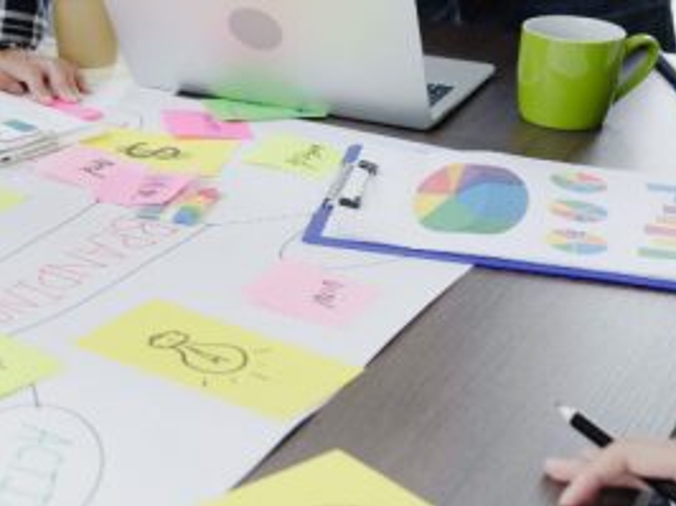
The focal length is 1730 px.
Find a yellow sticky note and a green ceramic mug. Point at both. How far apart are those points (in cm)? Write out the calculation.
Yellow sticky note: pixel (222, 359), depth ~ 98.6 cm
Green ceramic mug: pixel (578, 69), depth ~ 129.8 cm
Offset across the image ~ 34.5 cm
Depth offset = 129.8 - 98.6 = 31.2 cm
Total distance = sqrt(offset across the image**2 + depth offset**2) = sqrt(34.5**2 + 31.2**2) = 46.5 cm
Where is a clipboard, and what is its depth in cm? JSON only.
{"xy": [491, 263], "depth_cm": 109.5}
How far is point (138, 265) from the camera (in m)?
1.096
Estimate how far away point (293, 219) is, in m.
1.162
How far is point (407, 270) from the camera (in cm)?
109.0
